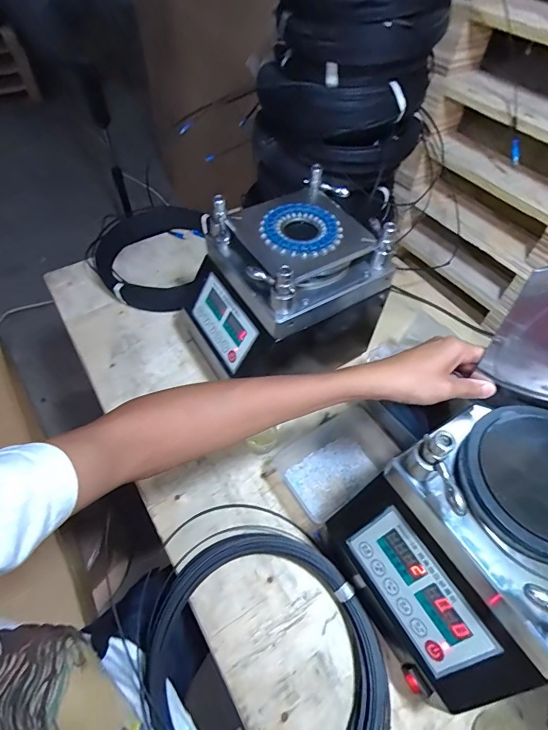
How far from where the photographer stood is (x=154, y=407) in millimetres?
363

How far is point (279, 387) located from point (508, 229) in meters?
0.808

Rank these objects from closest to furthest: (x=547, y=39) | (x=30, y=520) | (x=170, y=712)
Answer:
(x=30, y=520) → (x=170, y=712) → (x=547, y=39)

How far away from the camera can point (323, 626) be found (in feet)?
1.676

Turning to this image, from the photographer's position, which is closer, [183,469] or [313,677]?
[313,677]

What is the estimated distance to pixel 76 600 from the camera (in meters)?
0.661

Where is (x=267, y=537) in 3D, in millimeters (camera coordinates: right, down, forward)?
(-9, 246, 545)

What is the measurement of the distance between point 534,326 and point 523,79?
30.98 inches

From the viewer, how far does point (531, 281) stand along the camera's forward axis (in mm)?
350

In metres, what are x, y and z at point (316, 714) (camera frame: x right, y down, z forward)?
(0.051, 0.420, 0.460)

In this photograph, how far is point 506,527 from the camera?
1.110 feet

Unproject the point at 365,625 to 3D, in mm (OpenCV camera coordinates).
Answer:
(116, 329, 483)

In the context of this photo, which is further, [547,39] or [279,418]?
[547,39]

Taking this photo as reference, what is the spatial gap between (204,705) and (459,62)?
126.0cm

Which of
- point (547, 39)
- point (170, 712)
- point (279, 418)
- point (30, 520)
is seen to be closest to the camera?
point (30, 520)

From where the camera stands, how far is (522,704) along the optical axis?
45.2 cm

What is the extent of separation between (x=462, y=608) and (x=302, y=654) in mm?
231

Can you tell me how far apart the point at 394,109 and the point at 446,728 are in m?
0.926

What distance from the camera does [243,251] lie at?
0.583m

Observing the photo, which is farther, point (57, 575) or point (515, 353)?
point (57, 575)

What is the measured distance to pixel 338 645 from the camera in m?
0.500

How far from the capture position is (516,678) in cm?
34.9

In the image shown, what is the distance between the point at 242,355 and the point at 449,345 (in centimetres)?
29.8
